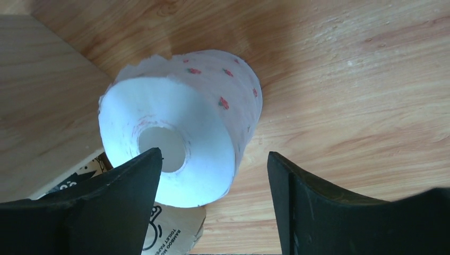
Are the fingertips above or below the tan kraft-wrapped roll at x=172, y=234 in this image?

above

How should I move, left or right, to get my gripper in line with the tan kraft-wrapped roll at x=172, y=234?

left

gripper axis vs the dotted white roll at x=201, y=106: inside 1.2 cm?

no

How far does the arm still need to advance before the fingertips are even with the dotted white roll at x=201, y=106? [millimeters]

around 14 mm

